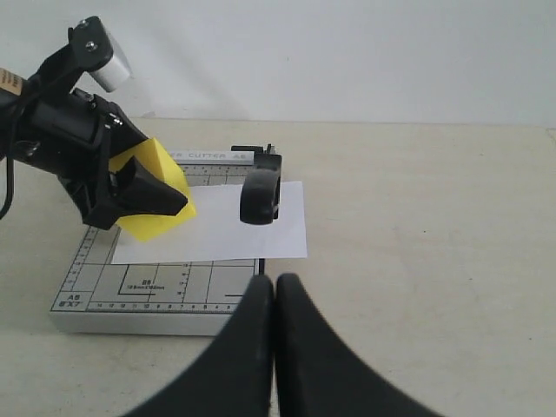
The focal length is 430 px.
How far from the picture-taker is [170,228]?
1.433ft

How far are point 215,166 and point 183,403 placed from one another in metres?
0.47

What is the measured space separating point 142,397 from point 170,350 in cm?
4.3

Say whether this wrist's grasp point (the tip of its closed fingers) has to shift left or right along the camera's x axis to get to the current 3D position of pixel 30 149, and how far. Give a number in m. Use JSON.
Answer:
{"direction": "left", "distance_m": 0.184}

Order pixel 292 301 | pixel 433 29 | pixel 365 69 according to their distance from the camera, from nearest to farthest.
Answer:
pixel 292 301, pixel 433 29, pixel 365 69

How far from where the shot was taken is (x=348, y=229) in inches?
19.32

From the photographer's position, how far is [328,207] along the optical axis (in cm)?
51.9

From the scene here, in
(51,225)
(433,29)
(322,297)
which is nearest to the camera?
(322,297)

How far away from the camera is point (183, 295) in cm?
38.2

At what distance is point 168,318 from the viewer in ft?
1.21

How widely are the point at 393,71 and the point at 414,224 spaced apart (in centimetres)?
22.8

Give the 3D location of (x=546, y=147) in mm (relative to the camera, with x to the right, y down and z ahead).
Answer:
(382, -59, 612)

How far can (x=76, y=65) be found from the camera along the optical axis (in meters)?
0.31

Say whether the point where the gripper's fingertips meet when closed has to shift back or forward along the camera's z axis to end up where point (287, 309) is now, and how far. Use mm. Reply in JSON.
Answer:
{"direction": "back", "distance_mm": 26}

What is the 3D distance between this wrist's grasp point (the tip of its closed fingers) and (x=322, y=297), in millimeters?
315

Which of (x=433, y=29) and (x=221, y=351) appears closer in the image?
(x=221, y=351)

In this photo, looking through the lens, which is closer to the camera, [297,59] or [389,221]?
[389,221]

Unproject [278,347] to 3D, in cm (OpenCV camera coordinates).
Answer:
(0.0, 3.6, 9.7)

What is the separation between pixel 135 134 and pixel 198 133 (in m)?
0.25

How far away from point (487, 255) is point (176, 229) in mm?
330

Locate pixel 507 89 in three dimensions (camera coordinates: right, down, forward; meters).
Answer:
(0.325, -0.140, 0.608)

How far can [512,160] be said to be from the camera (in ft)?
1.93

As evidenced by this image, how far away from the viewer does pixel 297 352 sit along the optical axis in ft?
0.26

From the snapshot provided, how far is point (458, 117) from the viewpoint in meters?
0.64

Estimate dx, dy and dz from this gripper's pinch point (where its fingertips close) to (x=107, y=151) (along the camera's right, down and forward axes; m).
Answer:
(-0.138, -0.063, 0.232)

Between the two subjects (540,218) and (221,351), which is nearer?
(221,351)

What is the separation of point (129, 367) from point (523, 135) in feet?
1.97
